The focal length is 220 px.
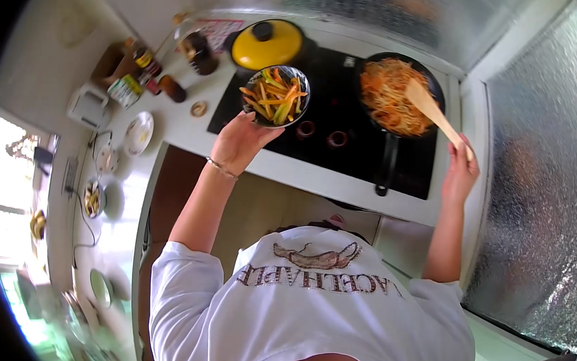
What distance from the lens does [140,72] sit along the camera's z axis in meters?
0.60

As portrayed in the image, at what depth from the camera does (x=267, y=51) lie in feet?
1.49

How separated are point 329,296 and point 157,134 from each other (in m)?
0.75

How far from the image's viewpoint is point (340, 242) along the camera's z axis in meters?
0.40

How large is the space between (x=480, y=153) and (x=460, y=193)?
11.37 inches

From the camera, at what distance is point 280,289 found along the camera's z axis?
0.23m

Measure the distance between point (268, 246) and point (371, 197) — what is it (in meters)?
0.35

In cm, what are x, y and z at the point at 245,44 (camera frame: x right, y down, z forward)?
(-11.7, -33.7, 45.7)

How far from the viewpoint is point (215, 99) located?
0.66 m

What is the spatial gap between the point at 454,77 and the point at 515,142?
1.349ft

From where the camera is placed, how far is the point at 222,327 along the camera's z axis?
6.78 inches

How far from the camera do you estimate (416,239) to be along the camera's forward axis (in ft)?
2.37

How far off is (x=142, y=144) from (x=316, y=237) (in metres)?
0.69

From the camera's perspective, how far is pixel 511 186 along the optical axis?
0.30m

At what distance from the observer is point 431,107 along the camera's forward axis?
0.33 meters

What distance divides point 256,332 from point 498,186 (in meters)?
0.59

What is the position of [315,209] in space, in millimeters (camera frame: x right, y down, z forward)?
(170, 180, 1336)

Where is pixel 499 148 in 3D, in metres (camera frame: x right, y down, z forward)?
(0.553, -0.079, 0.358)
